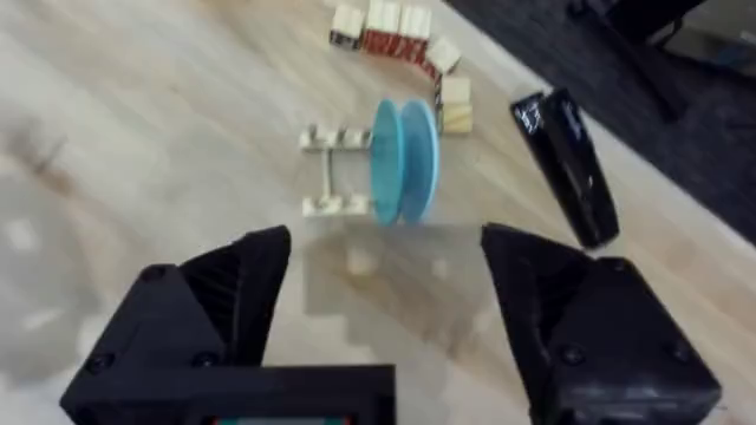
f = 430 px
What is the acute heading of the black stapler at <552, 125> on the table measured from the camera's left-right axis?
62°
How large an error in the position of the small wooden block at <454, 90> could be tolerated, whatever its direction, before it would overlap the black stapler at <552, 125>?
2 inches
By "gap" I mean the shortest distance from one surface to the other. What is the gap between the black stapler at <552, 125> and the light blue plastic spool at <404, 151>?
5 inches
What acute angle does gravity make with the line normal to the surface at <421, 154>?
75°
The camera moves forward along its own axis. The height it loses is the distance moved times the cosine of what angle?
8°
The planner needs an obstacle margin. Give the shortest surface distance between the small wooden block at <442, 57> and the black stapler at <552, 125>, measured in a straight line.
3 inches
